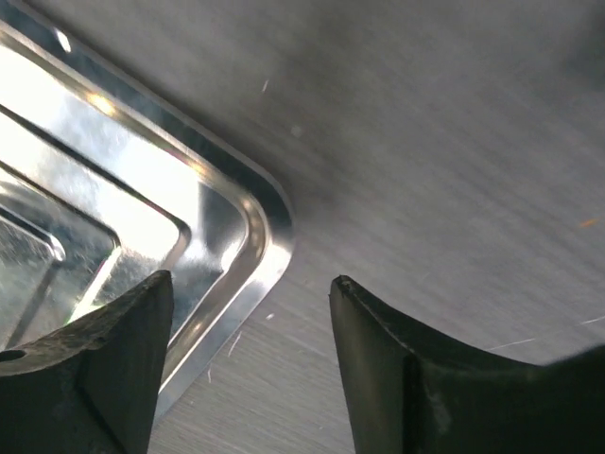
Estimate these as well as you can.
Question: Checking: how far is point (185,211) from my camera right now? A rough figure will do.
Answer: 177mm.

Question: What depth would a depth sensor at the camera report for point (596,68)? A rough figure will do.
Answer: 167mm.

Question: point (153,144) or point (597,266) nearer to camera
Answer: Point (153,144).

